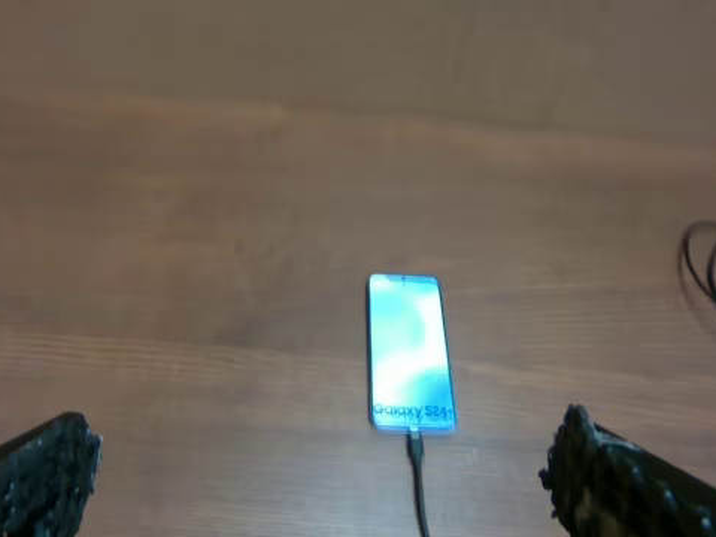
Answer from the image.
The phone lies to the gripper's right.
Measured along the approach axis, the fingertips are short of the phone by 29 centimeters.
